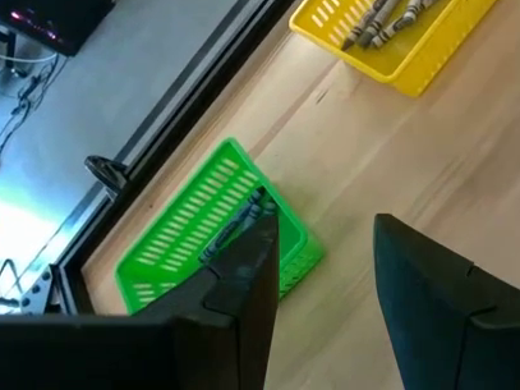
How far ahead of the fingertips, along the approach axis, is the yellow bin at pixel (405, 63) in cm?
16.6 cm
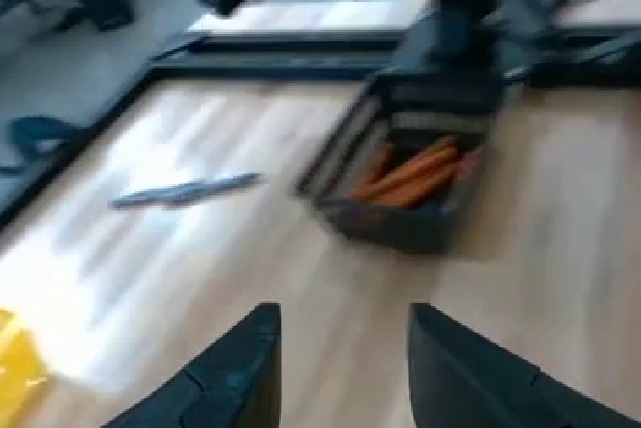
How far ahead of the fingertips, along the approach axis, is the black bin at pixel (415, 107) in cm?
36.2 cm
